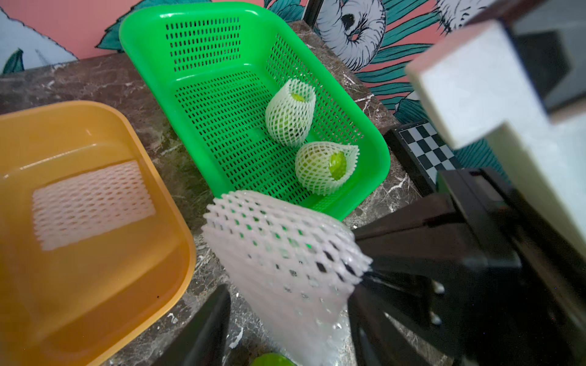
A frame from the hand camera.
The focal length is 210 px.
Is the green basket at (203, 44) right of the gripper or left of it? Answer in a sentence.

To grasp the green basket at (203, 44), the jaws have to slide left.

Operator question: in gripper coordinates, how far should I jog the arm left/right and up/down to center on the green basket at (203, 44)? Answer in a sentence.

It's 15 centimetres left and 12 centimetres up in the gripper's frame.

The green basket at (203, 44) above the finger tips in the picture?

Yes.

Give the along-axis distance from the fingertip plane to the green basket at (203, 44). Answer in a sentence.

To be level with the green basket at (203, 44), the gripper must still advance 35 centimetres.

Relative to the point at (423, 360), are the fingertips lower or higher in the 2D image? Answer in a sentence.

The fingertips are higher in the 2D image.

